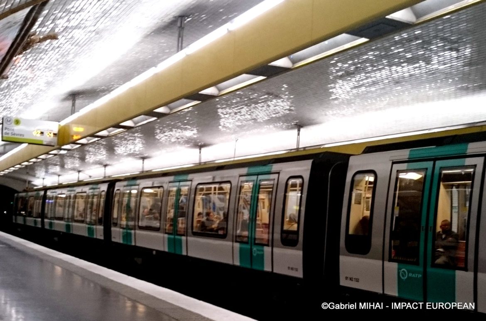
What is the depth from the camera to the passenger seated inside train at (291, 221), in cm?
846.9
